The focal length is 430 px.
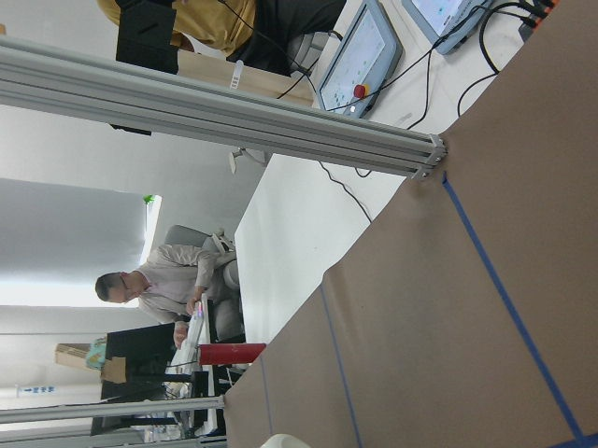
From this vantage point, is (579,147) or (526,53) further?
(526,53)

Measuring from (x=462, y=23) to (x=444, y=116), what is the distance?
151mm

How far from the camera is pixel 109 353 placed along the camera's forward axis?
2.054m

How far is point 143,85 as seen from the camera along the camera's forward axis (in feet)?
1.437

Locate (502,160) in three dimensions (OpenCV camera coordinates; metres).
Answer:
(0.246, -0.076, 0.525)

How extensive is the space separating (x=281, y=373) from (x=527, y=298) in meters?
0.718

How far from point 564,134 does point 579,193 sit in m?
0.067

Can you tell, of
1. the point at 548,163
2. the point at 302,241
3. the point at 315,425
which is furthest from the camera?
the point at 302,241

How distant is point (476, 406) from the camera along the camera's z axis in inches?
20.76

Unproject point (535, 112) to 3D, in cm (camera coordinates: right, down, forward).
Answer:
(26.8, -12.5, 49.0)

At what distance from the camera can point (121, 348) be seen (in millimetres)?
2072

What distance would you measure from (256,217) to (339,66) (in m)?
0.726

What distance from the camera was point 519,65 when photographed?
20.21 inches

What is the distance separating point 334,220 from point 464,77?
0.482 metres

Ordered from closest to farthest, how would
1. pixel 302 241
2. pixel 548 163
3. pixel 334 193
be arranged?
1. pixel 548 163
2. pixel 334 193
3. pixel 302 241

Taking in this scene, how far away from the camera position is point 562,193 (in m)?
0.453

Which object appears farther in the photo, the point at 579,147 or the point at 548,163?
the point at 548,163

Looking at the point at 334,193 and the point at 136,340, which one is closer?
the point at 334,193

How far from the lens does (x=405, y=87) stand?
88.4 centimetres

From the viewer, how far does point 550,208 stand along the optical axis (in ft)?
1.520

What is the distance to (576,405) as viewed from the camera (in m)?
0.420

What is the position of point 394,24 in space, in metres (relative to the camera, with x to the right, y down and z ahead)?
(0.205, -0.430, 0.937)

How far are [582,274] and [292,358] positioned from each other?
708 mm
